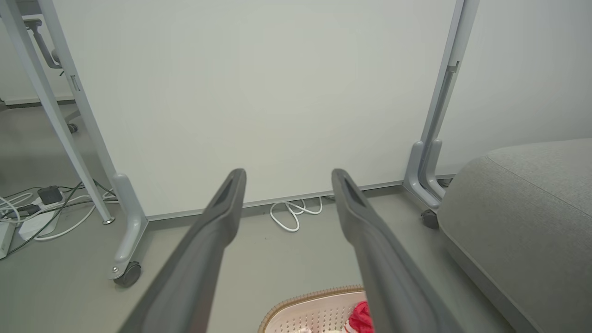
From where this photo was taken, how far away is the spot at pixel column 550, row 144, in centimetres? Just the number.
51.6

I need to know: is the spot at pixel column 186, row 151 over 34 centimeters from the camera? Write 1 for yes and 0 for no.
1

Work out how far the spot at pixel column 307, row 317 is from the camera's viewpoint. In centimetres, please. Just the number.
43.5

